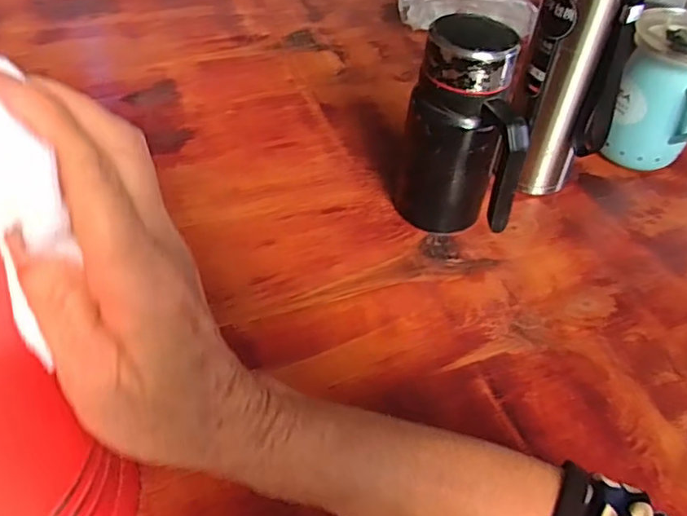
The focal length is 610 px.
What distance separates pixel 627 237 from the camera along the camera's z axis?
498mm

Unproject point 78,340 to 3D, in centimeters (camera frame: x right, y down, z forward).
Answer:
(-8.1, 2.5, 18.8)

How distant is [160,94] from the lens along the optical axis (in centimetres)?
59.6

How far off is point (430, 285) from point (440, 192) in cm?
7.3

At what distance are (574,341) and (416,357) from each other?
0.380 ft

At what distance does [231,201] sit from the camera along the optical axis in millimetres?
498

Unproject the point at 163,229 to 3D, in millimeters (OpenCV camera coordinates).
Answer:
(-62, -10, 210)

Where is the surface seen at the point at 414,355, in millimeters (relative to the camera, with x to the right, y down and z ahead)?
(47, 65, 404)

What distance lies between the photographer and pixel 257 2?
755mm

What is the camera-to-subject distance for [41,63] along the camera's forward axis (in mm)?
607

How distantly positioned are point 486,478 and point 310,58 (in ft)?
1.714

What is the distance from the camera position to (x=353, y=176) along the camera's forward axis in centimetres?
53.0

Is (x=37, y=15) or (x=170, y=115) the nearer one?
(x=170, y=115)

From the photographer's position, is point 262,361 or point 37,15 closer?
point 262,361

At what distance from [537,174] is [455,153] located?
0.125 meters

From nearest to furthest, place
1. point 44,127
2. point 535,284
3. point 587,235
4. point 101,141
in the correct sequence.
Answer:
1. point 44,127
2. point 101,141
3. point 535,284
4. point 587,235

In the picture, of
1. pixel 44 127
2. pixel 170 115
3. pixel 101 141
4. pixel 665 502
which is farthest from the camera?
pixel 170 115

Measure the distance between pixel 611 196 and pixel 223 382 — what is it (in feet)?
1.434

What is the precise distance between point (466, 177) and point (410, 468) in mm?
267

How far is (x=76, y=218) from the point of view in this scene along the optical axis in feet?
0.598

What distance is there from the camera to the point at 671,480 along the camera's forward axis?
355 millimetres

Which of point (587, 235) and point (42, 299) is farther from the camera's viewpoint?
point (587, 235)

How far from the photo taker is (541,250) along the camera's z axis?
483 millimetres
